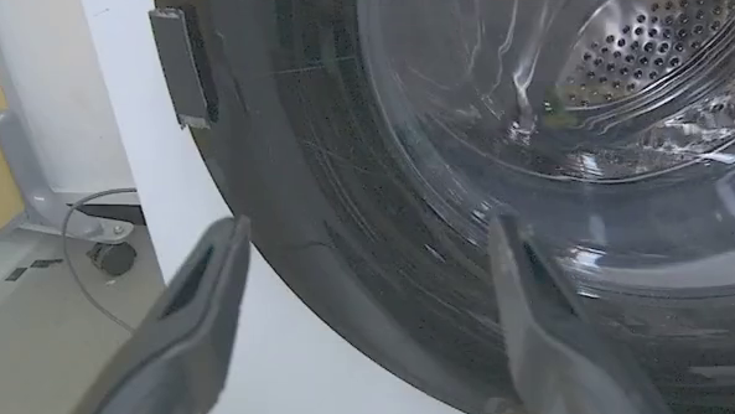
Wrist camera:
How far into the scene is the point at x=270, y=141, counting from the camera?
The camera is 328 millimetres from the point at x=270, y=141.
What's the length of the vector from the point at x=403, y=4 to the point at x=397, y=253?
That's roughly 143 millimetres.
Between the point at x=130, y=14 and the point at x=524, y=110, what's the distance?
Just about 235 millimetres.
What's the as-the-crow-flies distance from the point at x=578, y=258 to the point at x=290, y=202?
That's roughly 182 millimetres.
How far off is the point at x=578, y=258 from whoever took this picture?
376 millimetres from the camera.
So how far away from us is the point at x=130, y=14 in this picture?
It's about 329 millimetres away.
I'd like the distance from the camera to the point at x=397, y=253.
The depth is 361 millimetres.
